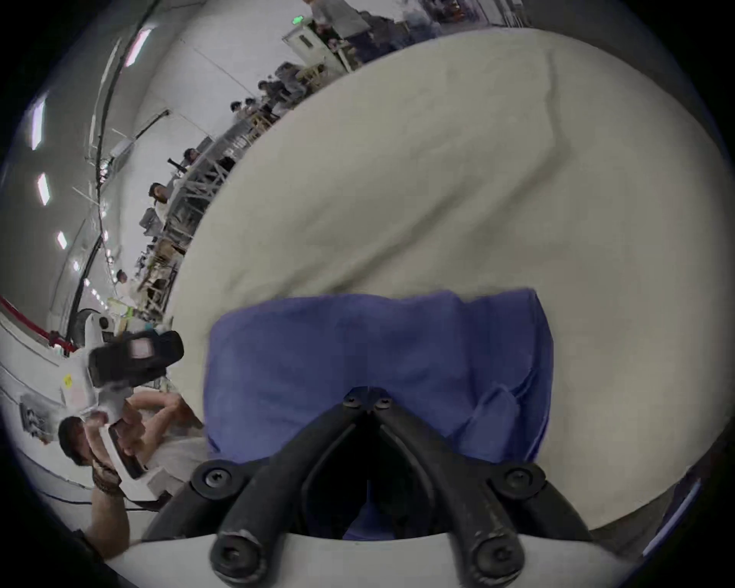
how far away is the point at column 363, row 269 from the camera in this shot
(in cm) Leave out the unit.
17.6

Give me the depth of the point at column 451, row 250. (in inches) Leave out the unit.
5.5

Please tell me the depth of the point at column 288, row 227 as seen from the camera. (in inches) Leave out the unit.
10.8

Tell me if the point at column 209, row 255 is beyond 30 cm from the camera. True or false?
true

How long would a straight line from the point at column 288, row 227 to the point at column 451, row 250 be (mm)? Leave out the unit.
221

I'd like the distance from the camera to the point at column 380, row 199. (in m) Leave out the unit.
0.198

